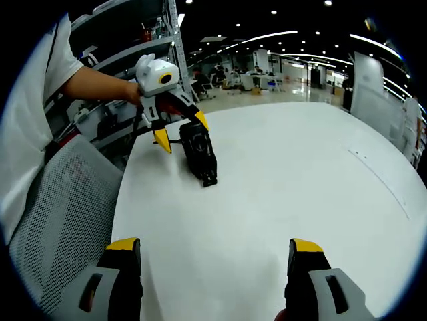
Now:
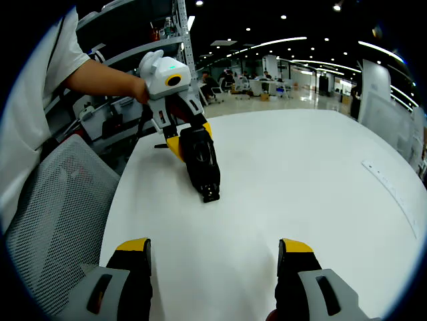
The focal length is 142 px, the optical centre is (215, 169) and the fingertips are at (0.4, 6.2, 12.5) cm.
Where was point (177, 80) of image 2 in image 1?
[168, 78]
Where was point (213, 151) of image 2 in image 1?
[209, 142]
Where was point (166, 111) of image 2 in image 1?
[156, 107]
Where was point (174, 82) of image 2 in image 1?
[166, 80]
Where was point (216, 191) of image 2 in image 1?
[214, 176]
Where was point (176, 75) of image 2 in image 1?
[168, 74]
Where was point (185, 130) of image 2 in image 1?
[184, 125]
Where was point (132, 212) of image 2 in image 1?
[137, 206]
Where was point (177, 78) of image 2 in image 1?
[168, 76]
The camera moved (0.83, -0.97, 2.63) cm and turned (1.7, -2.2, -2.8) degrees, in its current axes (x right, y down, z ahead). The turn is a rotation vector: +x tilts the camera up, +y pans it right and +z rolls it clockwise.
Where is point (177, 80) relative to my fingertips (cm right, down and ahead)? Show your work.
Same point in image 1: (168, 78)
Lens distortion: too large to triangulate
Estimated depth ≈ 19.8 cm
Right of the camera ≈ -6.4 cm
Down from the camera ≈ -14.8 cm
From the fingertips = (right, down, depth) − fingertips = (-6.4, -14.8, 19.8) − (0.4, 6.2, 12.5) = (-6.8, -21.0, 7.3) cm
Between the fingers? no
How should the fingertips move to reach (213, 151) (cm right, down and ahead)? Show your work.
Same point in image 1: (209, 142)
Lens distortion: small
Without the rotation = (209, 142) rotated by (-1.7, 2.2, 2.8) degrees = (216, 146)
Shift in y = 146 − 151 = -5 px, too small to triangulate
Estimated depth ≈ 22.1 cm
Right of the camera = (x − centre x) × depth ÷ focal length = (213 − 215) × 22.1 ÷ 142 = -0.3 cm
Down from the camera = (y − centre y) × depth ÷ focal length = (151 − 169) × 22.1 ÷ 142 = -2.8 cm
From the fingertips = (right, down, depth) − fingertips = (-0.3, -2.8, 22.1) − (0.4, 6.2, 12.5) = (-0.7, -9.0, 9.6) cm
Between the fingers? no
